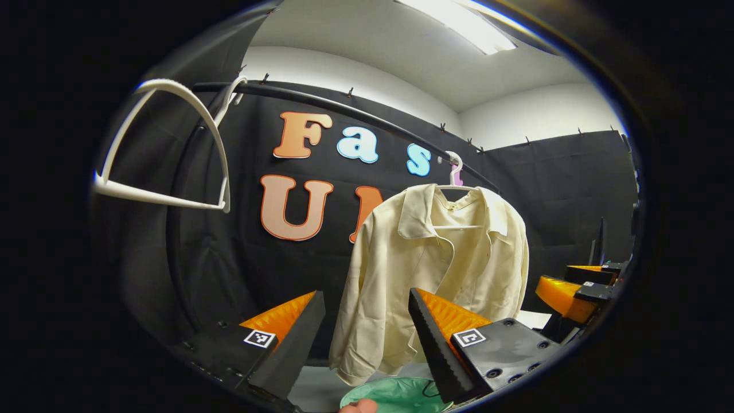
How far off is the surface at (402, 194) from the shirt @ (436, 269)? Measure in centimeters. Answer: 19.3
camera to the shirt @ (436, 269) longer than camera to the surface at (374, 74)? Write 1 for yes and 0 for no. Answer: 0
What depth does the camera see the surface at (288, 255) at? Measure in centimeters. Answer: 74.8
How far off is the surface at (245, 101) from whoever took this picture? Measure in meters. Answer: 0.704
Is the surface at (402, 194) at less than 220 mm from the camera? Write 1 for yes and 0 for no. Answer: 0
